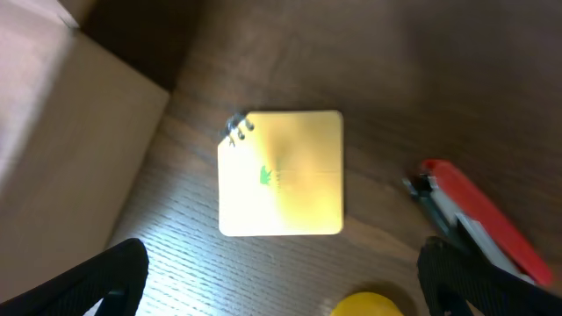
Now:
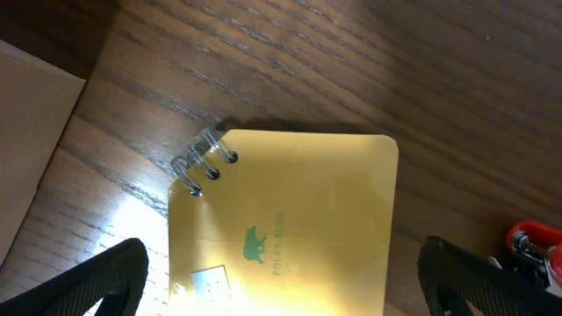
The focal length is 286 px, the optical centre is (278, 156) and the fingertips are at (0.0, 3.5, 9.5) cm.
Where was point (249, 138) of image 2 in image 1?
[260, 116]
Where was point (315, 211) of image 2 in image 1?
[298, 154]
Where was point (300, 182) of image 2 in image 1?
[289, 138]
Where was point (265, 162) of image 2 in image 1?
[269, 128]
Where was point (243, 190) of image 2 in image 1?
[258, 144]
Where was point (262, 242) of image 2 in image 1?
[269, 174]
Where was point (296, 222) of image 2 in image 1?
[287, 161]
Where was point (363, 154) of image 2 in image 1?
[322, 121]
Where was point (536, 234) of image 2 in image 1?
[430, 163]
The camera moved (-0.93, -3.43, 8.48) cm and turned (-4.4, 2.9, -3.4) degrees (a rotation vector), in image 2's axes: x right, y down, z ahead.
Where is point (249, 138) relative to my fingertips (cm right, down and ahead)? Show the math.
Match in image 1: (260, 116)
Lens distortion: small
Corrected for the turn = (260, 116) rotated by (4.4, -2.9, 3.4) degrees = (248, 92)
Parallax in y = 92 - 138 = -46 px
Pixels from centre = 92 - 156 = -64 px
Depth = (focal length * move down - pixels from centre * move ahead) / parallax = (286 * (-3.43) - (-64) * 8.48) / (-46) = (-980.98 - (-542.72)) / (-46) = -438.26 / (-46) = 9.5 cm
Right of the camera = (x - centre x) * depth / focal length = (249 - 278) * 9.5 / 286 = -1.0 cm
Down from the camera = (y - centre y) * depth / focal length = (138 - 156) * 9.5 / 286 = -0.6 cm
From the fingertips = (right, down, depth) - fingertips = (-1.0, -0.6, 9.5) - (0.0, 3.5, 9.5) = (-1.0, -4.1, 0.0) cm
If I closed now, would that point be between the fingertips? no
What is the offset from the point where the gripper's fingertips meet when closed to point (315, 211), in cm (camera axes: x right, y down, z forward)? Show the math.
Match in image 1: (298, 154)
Lens distortion: small
Corrected for the turn = (298, 154) rotated by (4.4, -2.9, 3.4) degrees = (284, 133)
Parallax in y = 133 - 211 = -78 px
Pixels from centre = 133 - 156 = -23 px
Depth = (focal length * move down - pixels from centre * move ahead) / parallax = (286 * (-3.43) - (-23) * 8.48) / (-78) = (-980.98 - (-195.04)) / (-78) = -785.94 / (-78) = 10.1 cm
Right of the camera = (x - centre x) * depth / focal length = (315 - 278) * 10.1 / 286 = 1.3 cm
Down from the camera = (y - centre y) * depth / focal length = (211 - 156) * 10.1 / 286 = 1.9 cm
From the fingertips = (right, down, depth) - fingertips = (1.3, 1.9, 10.1) - (0.0, 3.5, 9.5) = (1.3, -1.6, 0.6) cm
If I closed now, would that point be between the fingertips? maybe
